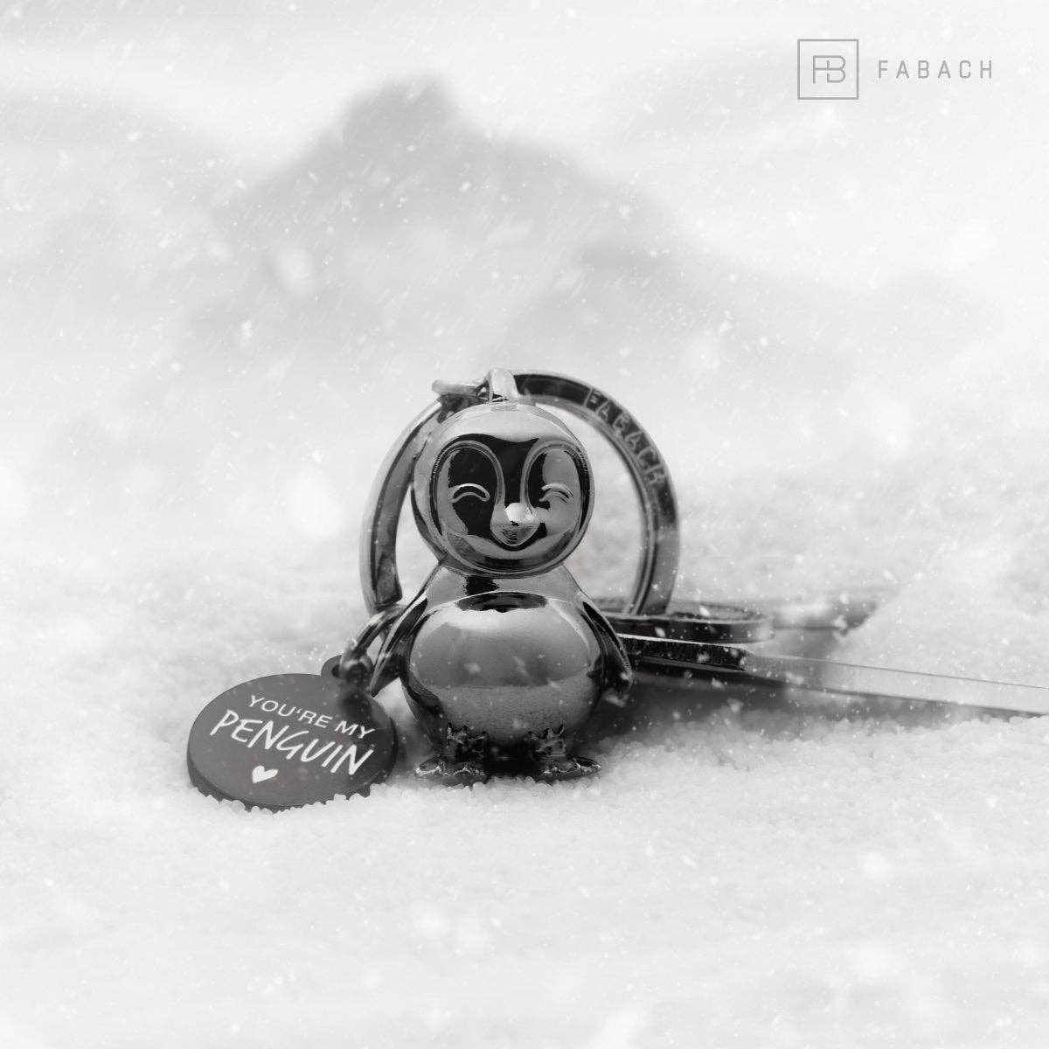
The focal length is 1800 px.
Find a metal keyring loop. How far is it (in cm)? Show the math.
Position in the image: (540, 393)
Edges: (371, 494), (670, 482)
Size in pixels = sqrt((670 - 371)**2 + (494 - 482)**2) = 299 px
Physical size ~ 3.1 cm
Depth = focal length * physical size / size in pixels = 1800 * 3.1 / 299 = 18.7 cm
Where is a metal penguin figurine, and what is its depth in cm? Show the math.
Position in the image: (503, 597)
Edges: (500, 371), (503, 764)
Size in pixels = sqrt((503 - 500)**2 + (764 - 371)**2) = 393 px
Physical size ~ 3.8 cm
Depth = focal length * physical size / size in pixels = 1800 * 3.8 / 393 = 17.4 cm
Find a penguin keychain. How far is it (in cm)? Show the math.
Position in the image: (468, 613)
Edges: (283, 806), (635, 424)
Size in pixels = sqrt((635 - 283)**2 + (806 - 424)**2) = 519 px
Physical size ~ 5.0 cm
Depth = focal length * physical size / size in pixels = 1800 * 5.0 / 519 = 17.3 cm
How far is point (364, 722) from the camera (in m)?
0.18
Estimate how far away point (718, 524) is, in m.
0.22
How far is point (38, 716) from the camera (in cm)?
17.9
